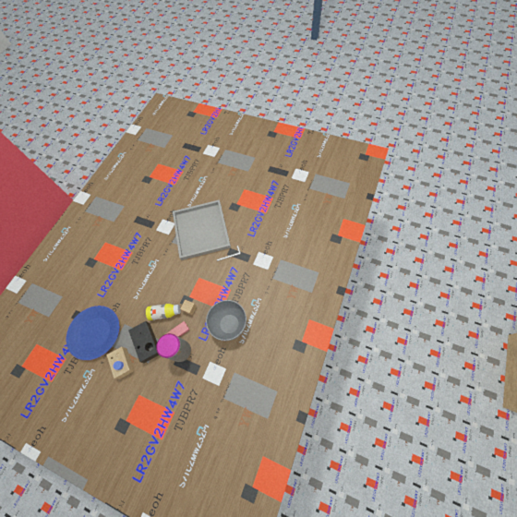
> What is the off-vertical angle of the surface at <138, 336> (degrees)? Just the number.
90
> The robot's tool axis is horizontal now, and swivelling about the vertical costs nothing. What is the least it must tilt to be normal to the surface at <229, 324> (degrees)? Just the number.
90
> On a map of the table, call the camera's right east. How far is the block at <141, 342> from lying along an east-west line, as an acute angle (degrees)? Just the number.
61
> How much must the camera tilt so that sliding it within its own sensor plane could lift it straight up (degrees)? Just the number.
65
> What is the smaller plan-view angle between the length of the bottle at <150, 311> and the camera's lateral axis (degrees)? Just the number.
7
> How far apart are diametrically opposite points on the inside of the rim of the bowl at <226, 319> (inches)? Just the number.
4.6
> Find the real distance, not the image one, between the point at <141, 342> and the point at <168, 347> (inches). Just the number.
5.9
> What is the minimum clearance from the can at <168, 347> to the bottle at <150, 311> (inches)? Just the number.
3.0
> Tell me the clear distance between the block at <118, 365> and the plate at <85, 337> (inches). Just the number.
0.6
